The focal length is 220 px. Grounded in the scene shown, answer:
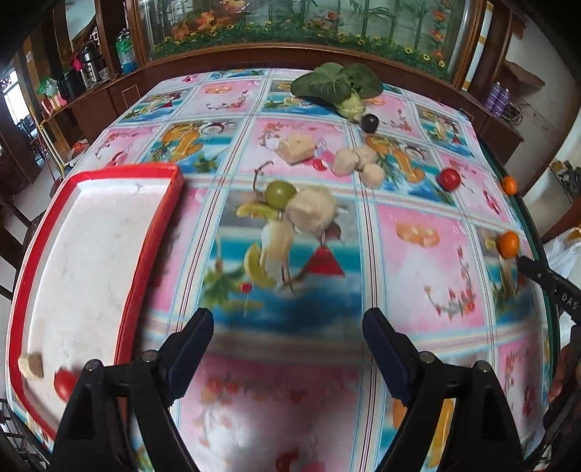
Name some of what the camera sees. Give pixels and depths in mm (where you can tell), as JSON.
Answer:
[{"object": "green grape", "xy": [280, 193], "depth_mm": 179}, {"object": "patterned tabletop", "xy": [399, 254], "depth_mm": 179}, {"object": "tomato", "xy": [65, 383]}, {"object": "pale chunk", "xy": [314, 211], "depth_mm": 158}, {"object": "red-rimmed tray", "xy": [160, 232], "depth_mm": 157}]

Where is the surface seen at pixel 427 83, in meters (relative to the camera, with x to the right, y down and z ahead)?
(0.743, -0.884, 0.756)

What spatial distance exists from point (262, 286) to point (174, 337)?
8.8 cm

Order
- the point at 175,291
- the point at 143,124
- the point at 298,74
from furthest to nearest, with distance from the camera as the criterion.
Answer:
1. the point at 298,74
2. the point at 143,124
3. the point at 175,291

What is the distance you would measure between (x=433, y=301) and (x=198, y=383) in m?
0.195

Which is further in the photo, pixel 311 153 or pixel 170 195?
pixel 311 153

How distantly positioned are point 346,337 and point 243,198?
14.9cm

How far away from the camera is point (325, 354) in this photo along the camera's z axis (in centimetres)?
14.0

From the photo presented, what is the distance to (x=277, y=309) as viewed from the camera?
0.154 meters

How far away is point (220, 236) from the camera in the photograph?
0.181 meters

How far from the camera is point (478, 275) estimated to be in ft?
0.563

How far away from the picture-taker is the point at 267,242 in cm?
18.0

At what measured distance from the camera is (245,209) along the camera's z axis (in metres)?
0.195

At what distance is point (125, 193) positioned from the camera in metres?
0.201

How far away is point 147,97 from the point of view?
1.091 feet

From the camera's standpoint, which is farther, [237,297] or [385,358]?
[237,297]

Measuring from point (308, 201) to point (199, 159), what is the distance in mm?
153

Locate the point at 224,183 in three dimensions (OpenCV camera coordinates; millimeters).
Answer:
(-63, -67, 210)
